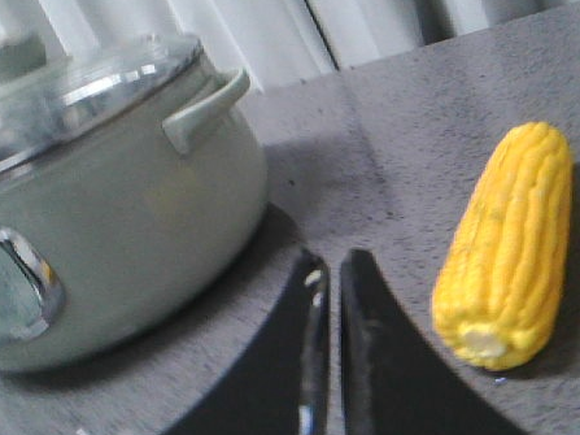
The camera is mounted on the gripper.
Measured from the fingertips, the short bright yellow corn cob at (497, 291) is 16.0 cm away.
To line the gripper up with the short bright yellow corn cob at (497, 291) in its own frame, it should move 7.0 cm right and 8.2 cm down.
